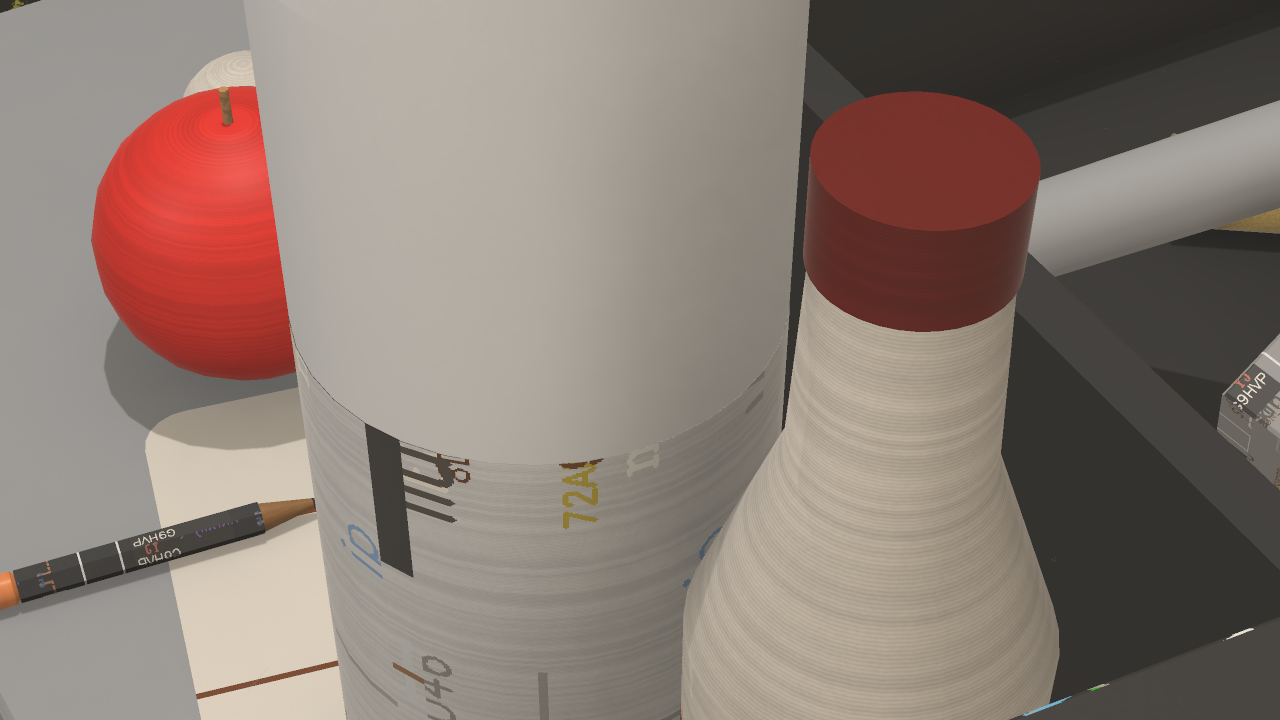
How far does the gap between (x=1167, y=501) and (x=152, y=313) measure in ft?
0.885

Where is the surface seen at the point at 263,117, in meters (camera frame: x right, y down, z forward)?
(-0.059, -0.038, 0.332)

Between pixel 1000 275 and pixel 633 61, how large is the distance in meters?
0.059

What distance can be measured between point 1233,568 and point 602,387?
13.0cm

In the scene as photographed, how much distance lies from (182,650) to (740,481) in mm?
198

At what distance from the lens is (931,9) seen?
636 millimetres

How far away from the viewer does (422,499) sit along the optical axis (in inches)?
14.00

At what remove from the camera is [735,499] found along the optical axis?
373mm

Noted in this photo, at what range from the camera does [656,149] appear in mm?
307

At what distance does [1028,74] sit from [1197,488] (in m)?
0.308

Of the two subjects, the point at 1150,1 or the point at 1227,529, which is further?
the point at 1150,1

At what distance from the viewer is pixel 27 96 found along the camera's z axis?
0.683 m

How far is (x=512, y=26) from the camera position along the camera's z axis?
0.952 feet

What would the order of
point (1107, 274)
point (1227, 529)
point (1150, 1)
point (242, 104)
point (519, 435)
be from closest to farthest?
1. point (519, 435)
2. point (1227, 529)
3. point (242, 104)
4. point (1107, 274)
5. point (1150, 1)

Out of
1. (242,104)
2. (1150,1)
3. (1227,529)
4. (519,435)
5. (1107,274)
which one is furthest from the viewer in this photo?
(1150,1)

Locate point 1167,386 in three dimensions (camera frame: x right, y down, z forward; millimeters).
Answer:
(101, 5, 410)

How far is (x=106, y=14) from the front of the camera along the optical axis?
717 millimetres

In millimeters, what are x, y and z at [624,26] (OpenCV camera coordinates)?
(-2, -46, 293)

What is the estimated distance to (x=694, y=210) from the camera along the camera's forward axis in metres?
0.319

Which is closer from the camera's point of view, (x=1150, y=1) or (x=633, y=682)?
(x=633, y=682)

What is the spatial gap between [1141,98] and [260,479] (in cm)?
30.7

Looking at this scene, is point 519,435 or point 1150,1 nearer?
point 519,435

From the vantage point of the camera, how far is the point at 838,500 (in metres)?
0.304
